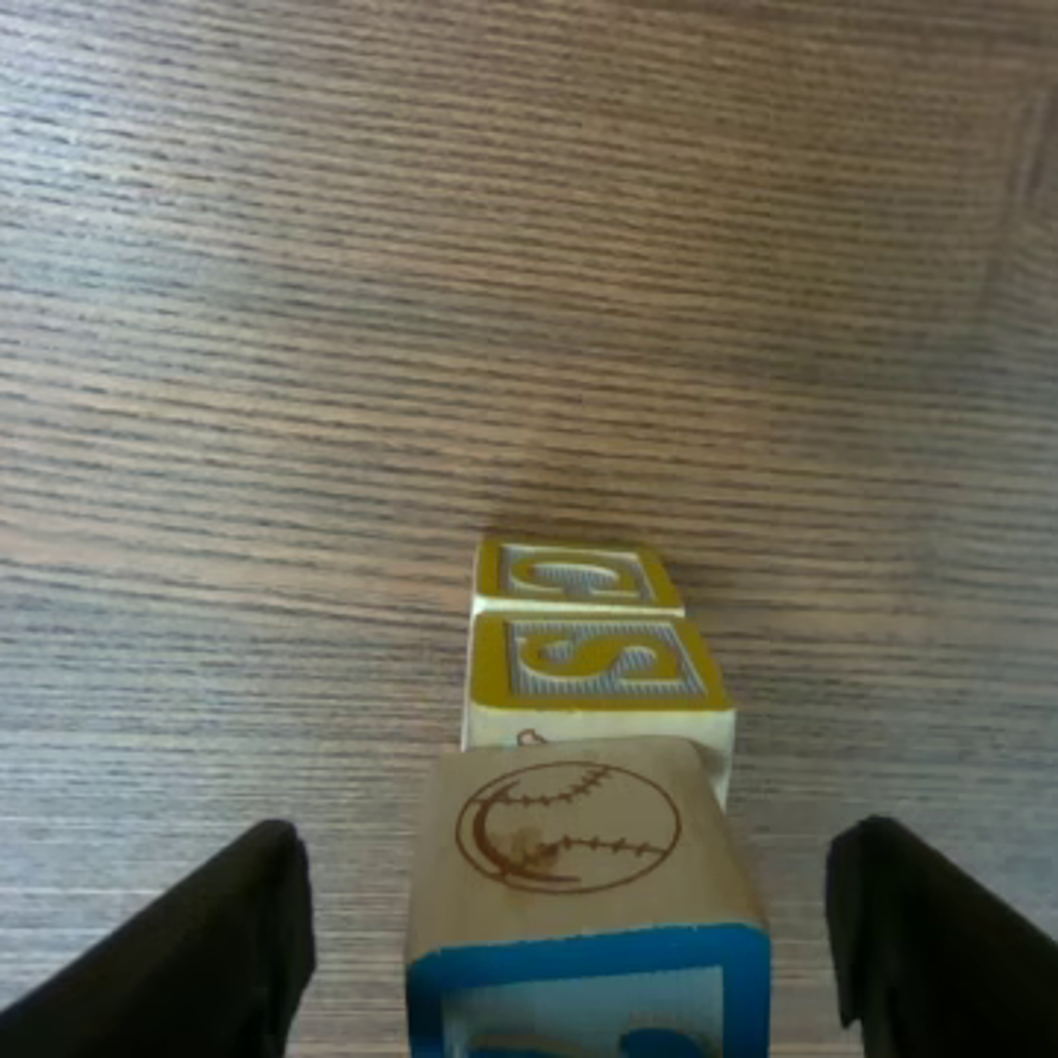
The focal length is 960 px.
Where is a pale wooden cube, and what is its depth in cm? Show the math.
Location: (586, 936)
Opposite edges: (412, 897), (756, 897)
Size in pixels = 756 − 412 = 344 px
Actual size ≈ 2.9 cm
Distance from the camera = focal length × actual size / size in pixels = 960 × 2.9 / 344 = 8.1 cm
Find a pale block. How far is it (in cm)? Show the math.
Location: (539, 574)
Opposite edges: (477, 574), (668, 577)
Size in pixels = √((668 − 477)² + (577 − 574)²) = 191 px
Actual size ≈ 2.9 cm
Distance from the camera = focal length × actual size / size in pixels = 960 × 2.9 / 191 = 14.6 cm
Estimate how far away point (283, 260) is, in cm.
14.4
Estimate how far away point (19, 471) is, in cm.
14.9
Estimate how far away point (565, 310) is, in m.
0.15
